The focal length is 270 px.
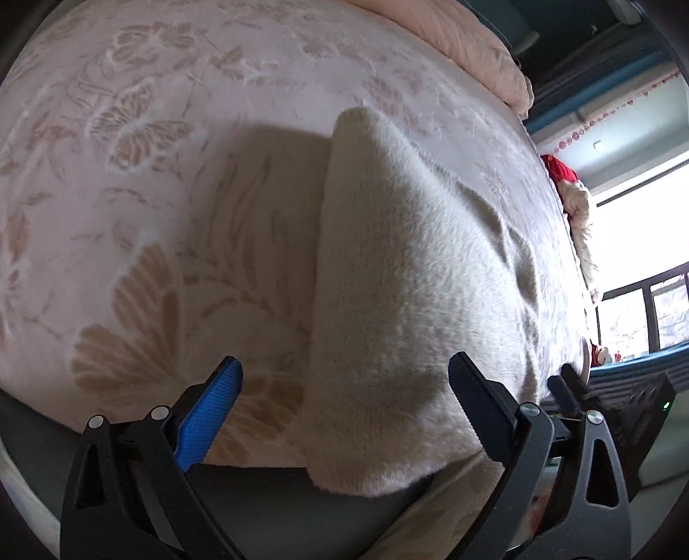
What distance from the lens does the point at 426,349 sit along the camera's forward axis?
114 mm

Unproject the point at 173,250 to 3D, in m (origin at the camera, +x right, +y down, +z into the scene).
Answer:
(-0.098, -0.017, 0.130)

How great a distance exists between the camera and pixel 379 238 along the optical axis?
0.13 metres

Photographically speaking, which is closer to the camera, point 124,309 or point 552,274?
point 124,309

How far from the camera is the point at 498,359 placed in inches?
5.61

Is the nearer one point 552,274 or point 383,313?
point 383,313

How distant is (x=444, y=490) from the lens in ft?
0.58

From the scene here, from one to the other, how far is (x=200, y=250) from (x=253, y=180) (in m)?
0.06

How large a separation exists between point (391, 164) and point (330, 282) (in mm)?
83

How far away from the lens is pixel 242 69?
194mm

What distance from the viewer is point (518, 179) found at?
53.7 centimetres

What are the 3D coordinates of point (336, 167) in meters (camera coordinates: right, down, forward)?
(-0.005, -0.075, 0.168)

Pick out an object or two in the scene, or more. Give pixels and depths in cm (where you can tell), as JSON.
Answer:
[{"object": "blown-out window", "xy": [637, 241]}, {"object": "pink bedspread", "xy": [129, 194], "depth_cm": 12.0}]

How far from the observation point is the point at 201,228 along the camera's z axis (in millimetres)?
143

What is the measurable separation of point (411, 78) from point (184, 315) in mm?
524

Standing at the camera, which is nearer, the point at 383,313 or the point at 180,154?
the point at 383,313

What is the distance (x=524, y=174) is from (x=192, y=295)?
0.83 metres

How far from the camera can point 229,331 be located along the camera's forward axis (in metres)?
0.14
